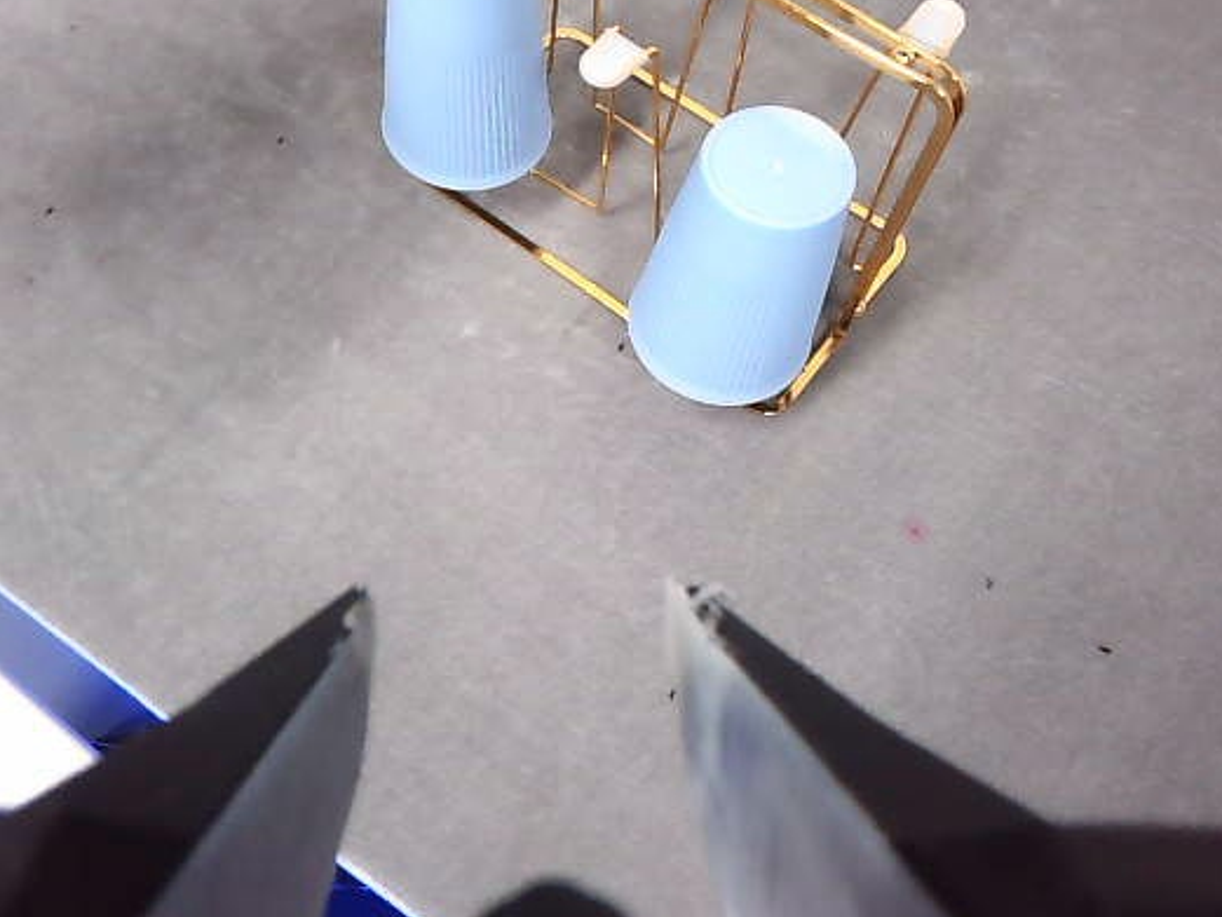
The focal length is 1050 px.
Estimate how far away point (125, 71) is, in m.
0.574
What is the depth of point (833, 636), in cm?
45.3
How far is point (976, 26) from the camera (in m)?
0.591
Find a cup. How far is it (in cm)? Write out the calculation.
Pixel: (465, 120)
Opposite edges: (385, 39), (540, 39)
Size in the image = 540 - 385 = 155 px
True size: about 6.4 cm
Distance from the camera = focal length * true size / size in the image = 1050 * 6.4 / 155 = 43.4 cm
